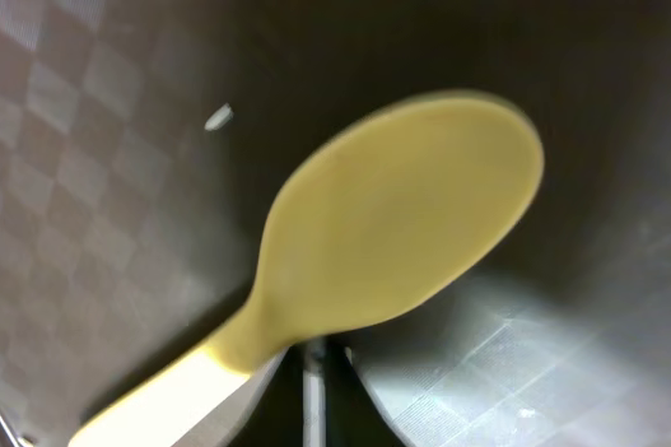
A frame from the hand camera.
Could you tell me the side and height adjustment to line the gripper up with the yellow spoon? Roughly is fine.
1 in to the right and 2 in up to line up with the yellow spoon.
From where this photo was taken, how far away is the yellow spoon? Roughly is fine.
Roughly 3 in from the viewpoint.
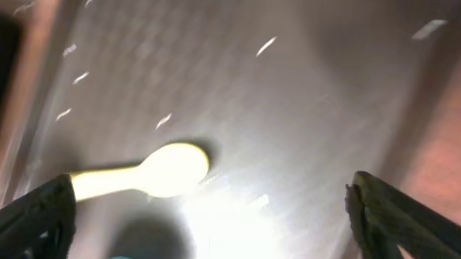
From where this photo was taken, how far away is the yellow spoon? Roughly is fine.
Roughly 9 in from the viewpoint.
